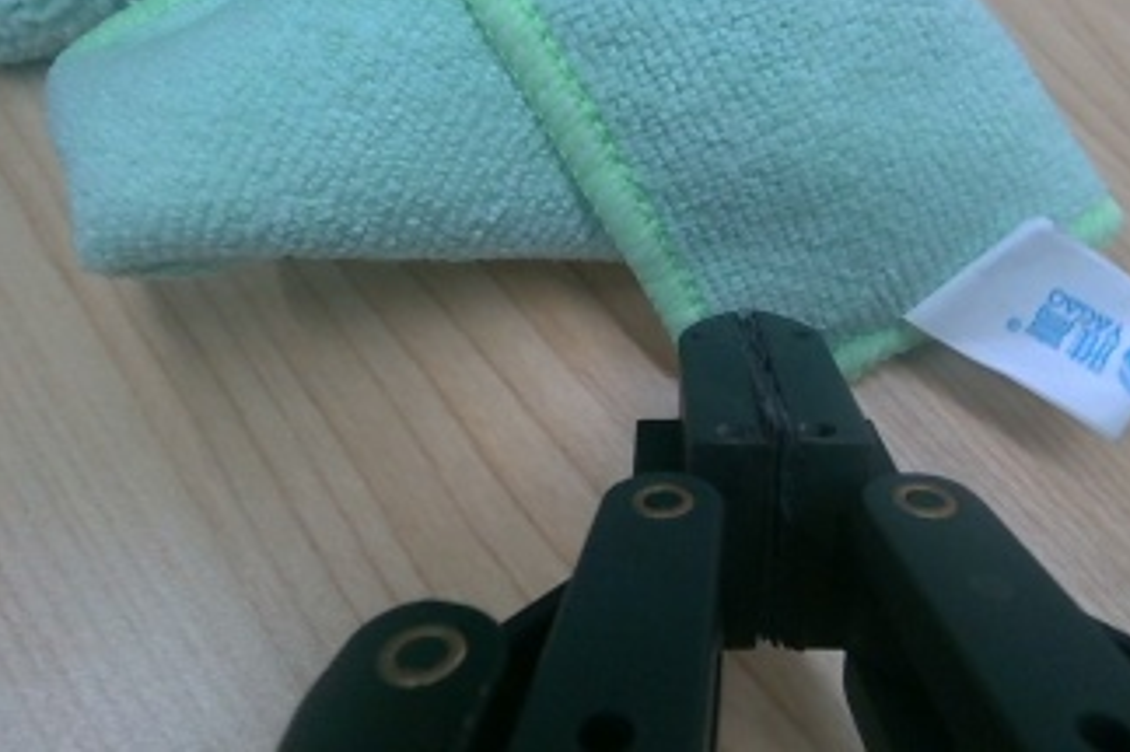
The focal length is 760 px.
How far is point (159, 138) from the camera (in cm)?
8.7
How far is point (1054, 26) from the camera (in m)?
0.144
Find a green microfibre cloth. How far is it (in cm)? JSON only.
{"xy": [711, 96], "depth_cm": 10.8}
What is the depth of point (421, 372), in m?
0.118
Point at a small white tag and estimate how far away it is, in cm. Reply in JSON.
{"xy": [1040, 309], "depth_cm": 10.6}
